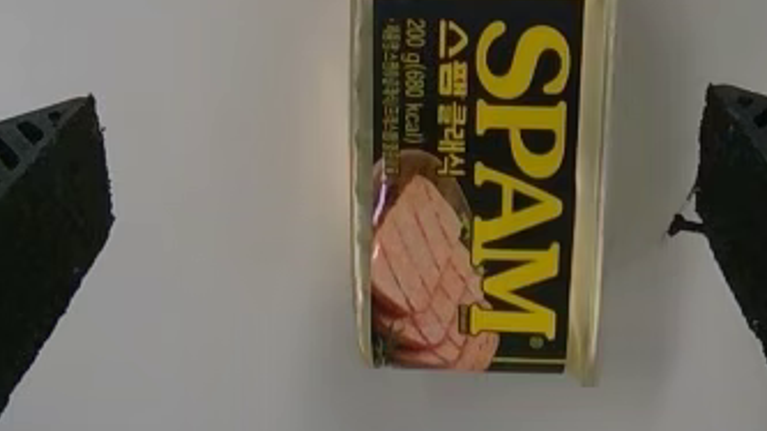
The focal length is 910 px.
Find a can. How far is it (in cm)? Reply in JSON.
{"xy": [484, 14], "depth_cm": 17.1}
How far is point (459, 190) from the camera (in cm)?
17.7
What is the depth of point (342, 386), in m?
0.240
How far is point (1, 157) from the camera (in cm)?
10.3
